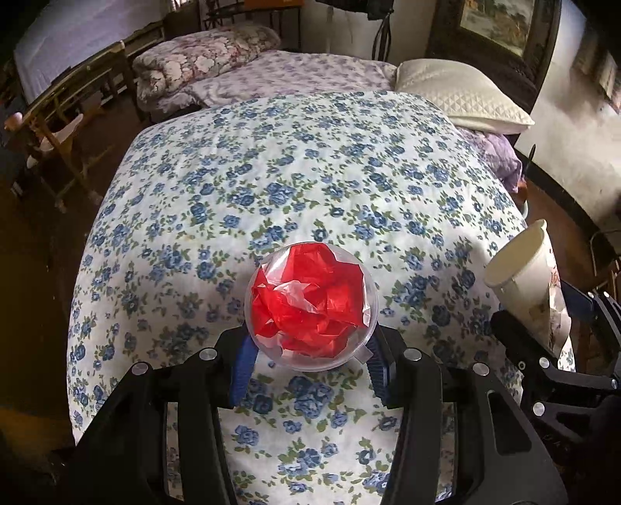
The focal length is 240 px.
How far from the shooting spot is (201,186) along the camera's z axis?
0.208m

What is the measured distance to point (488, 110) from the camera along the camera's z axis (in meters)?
0.369

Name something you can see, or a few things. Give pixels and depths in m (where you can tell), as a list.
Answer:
- clear plastic cup [311,307]
- blue-flowered quilt [272,187]: 0.204 m
- paper cup [524,279]

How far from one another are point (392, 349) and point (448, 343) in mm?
86

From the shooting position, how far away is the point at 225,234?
17.9 cm

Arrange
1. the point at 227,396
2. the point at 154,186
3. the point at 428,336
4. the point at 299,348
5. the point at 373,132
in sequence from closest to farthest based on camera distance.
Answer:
the point at 227,396 → the point at 299,348 → the point at 428,336 → the point at 154,186 → the point at 373,132

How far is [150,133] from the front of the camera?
0.869ft

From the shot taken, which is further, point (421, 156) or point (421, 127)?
point (421, 127)

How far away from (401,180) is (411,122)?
129 mm

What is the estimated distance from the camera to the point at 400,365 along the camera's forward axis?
2.84 inches

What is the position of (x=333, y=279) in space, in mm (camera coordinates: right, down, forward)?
(10, 13, 99)

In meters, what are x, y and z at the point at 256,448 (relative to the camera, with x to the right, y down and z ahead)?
(-0.032, 0.119, 0.103)

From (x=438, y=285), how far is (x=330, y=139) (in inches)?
7.25

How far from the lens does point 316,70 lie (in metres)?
0.876

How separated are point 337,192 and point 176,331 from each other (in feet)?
0.551

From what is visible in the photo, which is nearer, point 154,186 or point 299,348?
point 299,348

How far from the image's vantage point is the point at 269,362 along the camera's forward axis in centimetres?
13.2

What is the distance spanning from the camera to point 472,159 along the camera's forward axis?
0.767 feet
